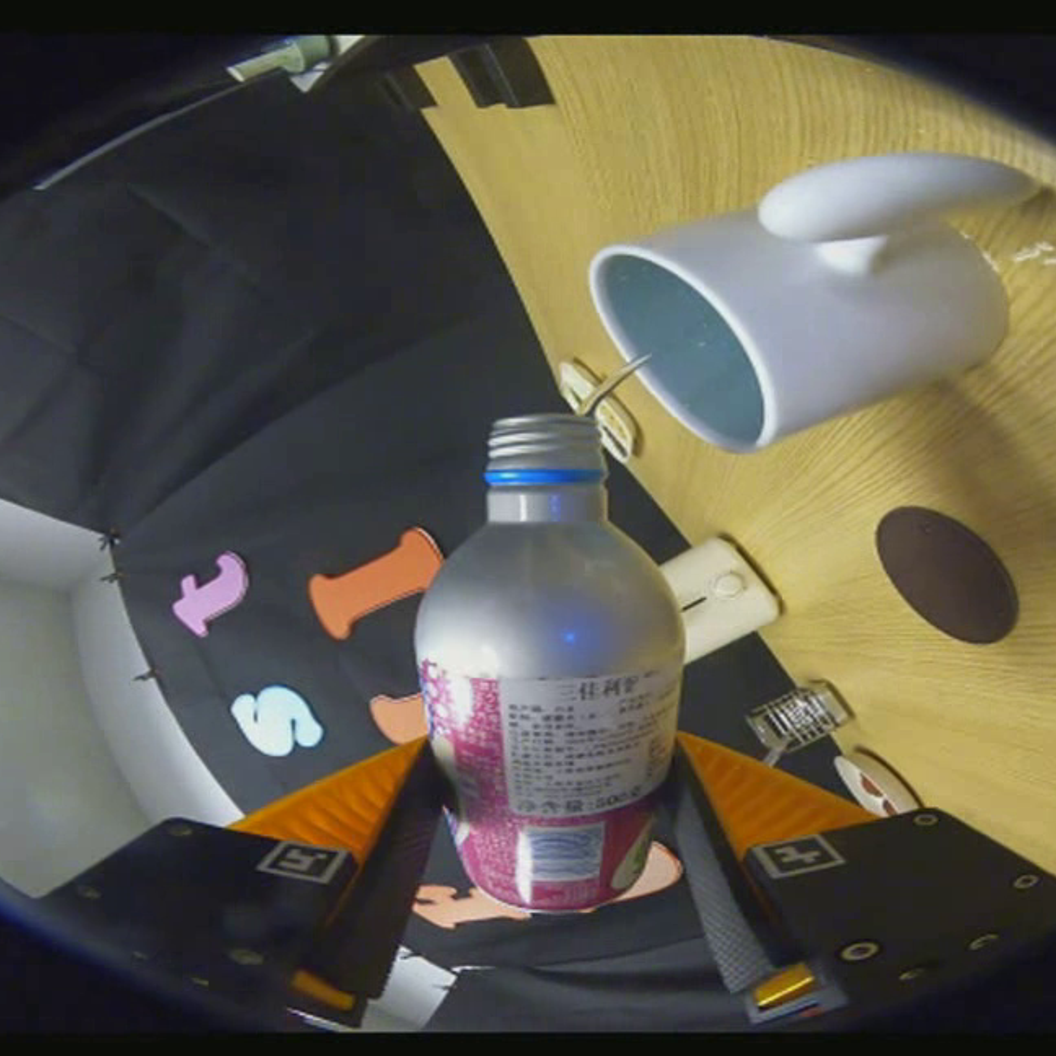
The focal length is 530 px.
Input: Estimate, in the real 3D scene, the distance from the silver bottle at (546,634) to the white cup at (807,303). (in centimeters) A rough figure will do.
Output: 8
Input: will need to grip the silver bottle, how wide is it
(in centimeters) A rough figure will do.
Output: 6
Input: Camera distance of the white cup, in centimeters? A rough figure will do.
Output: 7
